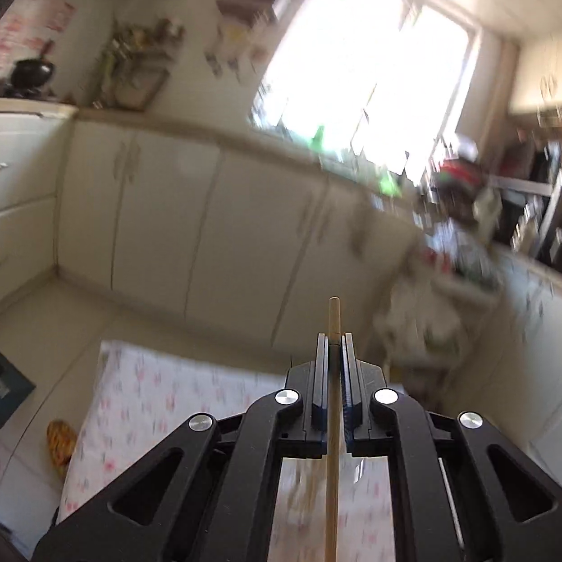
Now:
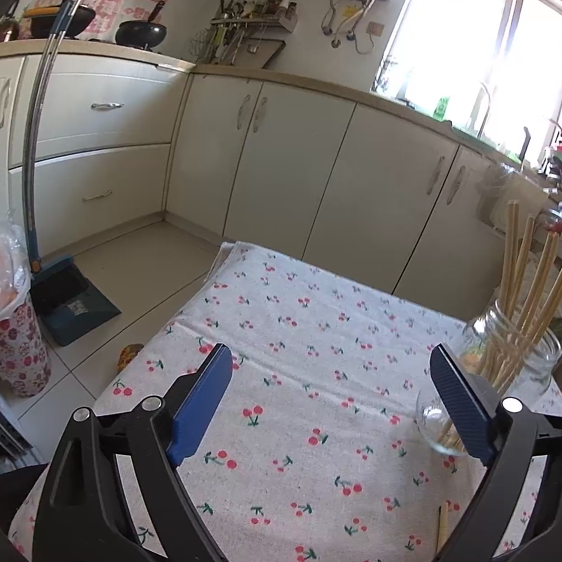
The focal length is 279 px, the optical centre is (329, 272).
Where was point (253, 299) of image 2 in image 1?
[132, 411]
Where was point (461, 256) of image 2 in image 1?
[337, 288]
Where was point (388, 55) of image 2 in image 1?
[266, 83]
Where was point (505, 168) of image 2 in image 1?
[375, 202]
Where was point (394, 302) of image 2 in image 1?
[250, 384]
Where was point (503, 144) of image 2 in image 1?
[384, 166]
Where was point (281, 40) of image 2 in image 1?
[166, 71]
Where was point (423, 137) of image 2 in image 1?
[291, 178]
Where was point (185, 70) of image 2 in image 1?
[67, 116]
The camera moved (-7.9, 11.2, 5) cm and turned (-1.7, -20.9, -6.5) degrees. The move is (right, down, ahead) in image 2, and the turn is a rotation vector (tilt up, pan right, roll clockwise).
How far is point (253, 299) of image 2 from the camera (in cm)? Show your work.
Match in image 1: (132, 411)
Lens distortion: too large to triangulate
Estimated depth ≈ 27.2 cm
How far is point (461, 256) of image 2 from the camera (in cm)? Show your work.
Match in image 1: (337, 288)
Lens distortion: too large to triangulate
Estimated depth ≈ 90.5 cm
